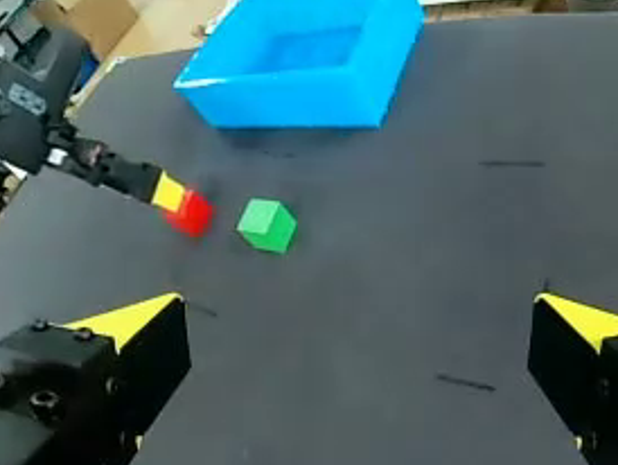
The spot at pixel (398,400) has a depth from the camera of 11 in.
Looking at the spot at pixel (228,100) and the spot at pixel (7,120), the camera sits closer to the spot at pixel (7,120).
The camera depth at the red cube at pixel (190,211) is 17 in.
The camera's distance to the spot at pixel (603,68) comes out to 12 in.
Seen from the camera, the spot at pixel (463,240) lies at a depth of 12 in.
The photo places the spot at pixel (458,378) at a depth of 10 in.
